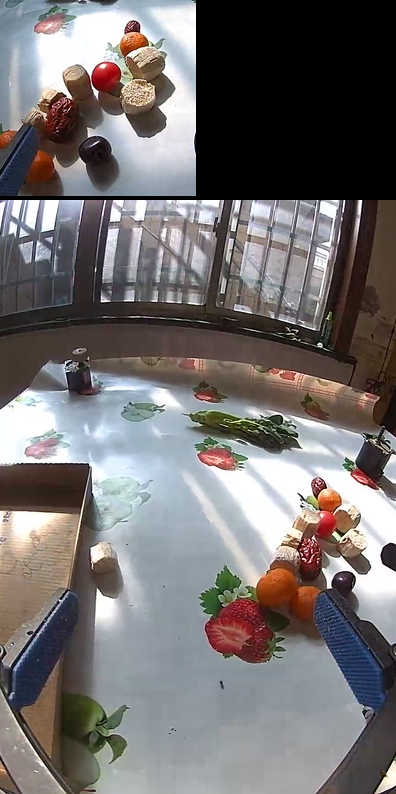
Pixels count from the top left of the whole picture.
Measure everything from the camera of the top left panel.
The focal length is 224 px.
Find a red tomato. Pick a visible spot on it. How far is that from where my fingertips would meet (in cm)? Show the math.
Where the fingertips would meet: at (117, 126), depth ≈ 12.9 cm
Red tomato: at (106, 75), depth ≈ 22.3 cm
Ahead = object depth − fingertip depth = 22.3 − 12.9 = 9.4 cm
Right of the fingertips ≈ -1.1 cm
Down from the fingertips ≈ -2.6 cm
Total distance = √(ahead² + right² + down²) = √(9.4² + (-1.1)² + (-2.6)²) = 9.8 cm
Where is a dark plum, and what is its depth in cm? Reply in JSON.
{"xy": [94, 149], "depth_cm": 17.2}
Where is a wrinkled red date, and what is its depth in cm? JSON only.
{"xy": [61, 114], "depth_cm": 19.8}
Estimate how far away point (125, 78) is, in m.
0.25
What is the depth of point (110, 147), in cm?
18.0
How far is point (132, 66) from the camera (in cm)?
22.9
